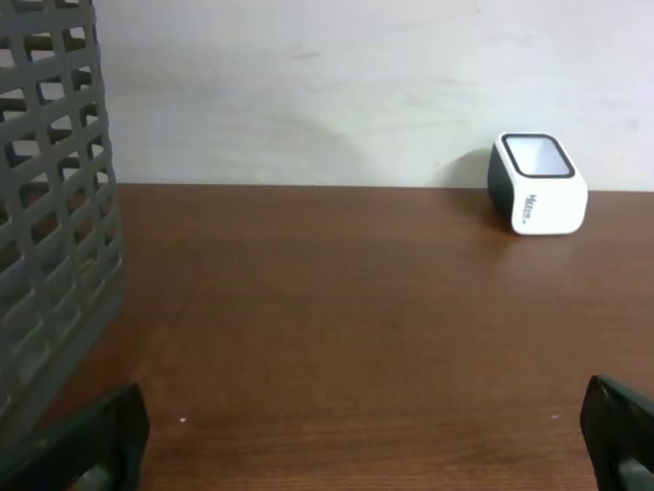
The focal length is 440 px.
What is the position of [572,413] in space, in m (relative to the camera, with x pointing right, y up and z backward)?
(0.170, -0.117, -0.289)

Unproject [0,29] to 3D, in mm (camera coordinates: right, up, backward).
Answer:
(-149, 99, -217)

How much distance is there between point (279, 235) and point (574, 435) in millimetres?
348

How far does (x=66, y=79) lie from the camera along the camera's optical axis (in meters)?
0.274

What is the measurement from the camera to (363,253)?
1.566 feet

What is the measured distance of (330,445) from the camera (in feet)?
0.909

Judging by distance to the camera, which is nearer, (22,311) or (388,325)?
(22,311)

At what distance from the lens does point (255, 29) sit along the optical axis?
0.545 m

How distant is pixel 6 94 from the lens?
226 millimetres

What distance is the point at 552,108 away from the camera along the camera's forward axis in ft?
1.873

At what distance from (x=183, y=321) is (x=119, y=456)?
0.306 meters

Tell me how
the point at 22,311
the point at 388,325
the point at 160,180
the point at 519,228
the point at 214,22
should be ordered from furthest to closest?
1. the point at 160,180
2. the point at 214,22
3. the point at 519,228
4. the point at 388,325
5. the point at 22,311

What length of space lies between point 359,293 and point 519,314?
147 millimetres

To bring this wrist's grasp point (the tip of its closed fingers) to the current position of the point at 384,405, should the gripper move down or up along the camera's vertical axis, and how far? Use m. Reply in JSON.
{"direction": "down", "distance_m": 0.077}

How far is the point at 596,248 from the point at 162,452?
1.541 feet

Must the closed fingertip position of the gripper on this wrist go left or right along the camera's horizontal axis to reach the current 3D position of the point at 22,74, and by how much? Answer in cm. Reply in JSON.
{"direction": "left", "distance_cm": 16.0}

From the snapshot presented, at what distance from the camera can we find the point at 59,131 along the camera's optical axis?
10.98 inches

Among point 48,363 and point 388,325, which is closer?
point 48,363

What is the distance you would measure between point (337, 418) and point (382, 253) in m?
0.217

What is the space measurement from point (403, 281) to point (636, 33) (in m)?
0.449

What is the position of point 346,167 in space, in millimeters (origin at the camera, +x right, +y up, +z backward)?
(29, 110, -626)

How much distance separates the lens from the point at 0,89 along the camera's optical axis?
22.2 cm

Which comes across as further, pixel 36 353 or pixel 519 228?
pixel 519 228

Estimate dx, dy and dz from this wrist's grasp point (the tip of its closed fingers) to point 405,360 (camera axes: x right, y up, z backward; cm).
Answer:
(5.3, -5.5, -24.3)

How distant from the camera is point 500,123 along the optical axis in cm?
58.4

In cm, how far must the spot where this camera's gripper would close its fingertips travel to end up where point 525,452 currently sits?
22.9

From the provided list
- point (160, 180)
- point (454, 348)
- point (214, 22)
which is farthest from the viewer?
point (160, 180)
